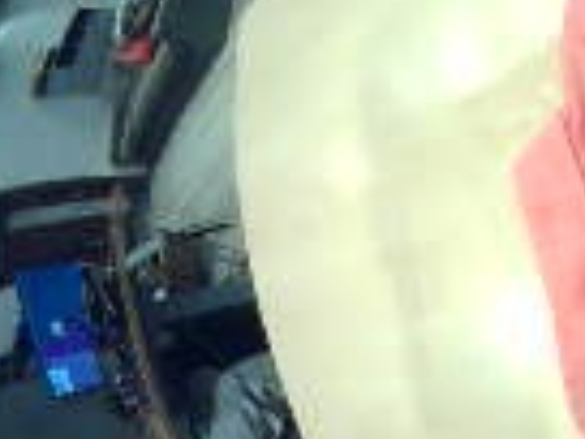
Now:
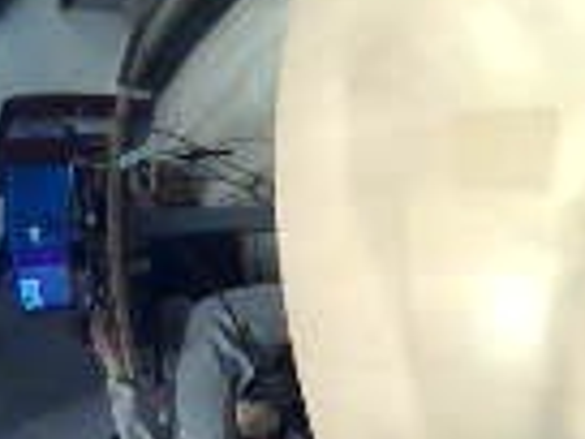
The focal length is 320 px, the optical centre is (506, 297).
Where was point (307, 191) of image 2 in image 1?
[284, 309]
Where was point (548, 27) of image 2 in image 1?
[423, 162]
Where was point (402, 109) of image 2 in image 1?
[334, 246]
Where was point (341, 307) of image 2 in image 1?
[327, 399]
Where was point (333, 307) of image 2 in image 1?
[321, 398]
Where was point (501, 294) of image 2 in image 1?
[430, 390]
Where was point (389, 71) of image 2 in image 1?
[318, 210]
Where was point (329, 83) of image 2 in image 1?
[279, 218]
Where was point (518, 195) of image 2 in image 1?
[426, 316]
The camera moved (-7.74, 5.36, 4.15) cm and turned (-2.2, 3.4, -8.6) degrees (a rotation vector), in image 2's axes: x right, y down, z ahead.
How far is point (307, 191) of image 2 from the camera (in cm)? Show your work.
Match in image 1: (284, 309)
Lens distortion: too large to triangulate
Depth ≈ 23.1 cm
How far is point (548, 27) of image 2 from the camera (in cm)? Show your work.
Match in image 1: (423, 162)
Lens distortion: too large to triangulate
Depth ≈ 15.4 cm
